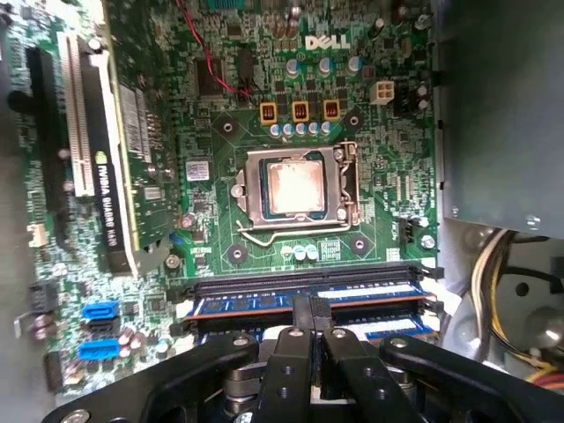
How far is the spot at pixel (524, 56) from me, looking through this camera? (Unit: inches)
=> 5.9
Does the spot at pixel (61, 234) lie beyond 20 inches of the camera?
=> nope
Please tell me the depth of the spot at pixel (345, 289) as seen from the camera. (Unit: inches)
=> 8.1
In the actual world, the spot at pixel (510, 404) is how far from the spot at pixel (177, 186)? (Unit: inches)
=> 6.8
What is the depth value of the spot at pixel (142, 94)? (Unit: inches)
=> 6.1
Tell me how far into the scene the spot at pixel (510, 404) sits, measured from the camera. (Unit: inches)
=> 3.1
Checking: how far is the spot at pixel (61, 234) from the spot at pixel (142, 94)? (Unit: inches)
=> 4.2
